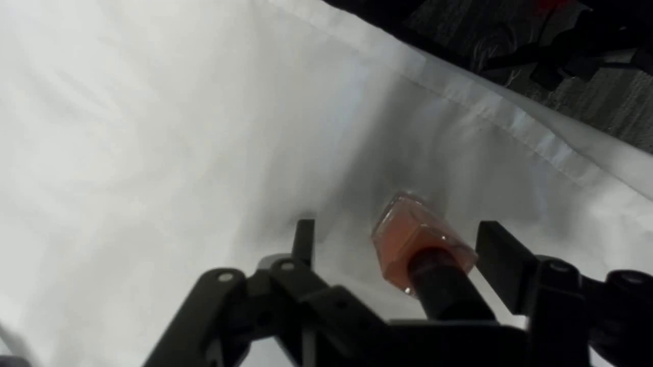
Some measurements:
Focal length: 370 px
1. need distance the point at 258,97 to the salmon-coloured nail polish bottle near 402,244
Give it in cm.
The distance is about 8.7 cm.
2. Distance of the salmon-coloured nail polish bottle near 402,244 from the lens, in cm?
14.1 cm or so.
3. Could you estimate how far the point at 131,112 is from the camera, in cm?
Approximately 16.3 cm.
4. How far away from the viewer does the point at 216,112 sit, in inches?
About 6.4 in.
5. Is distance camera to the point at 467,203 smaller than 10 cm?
No
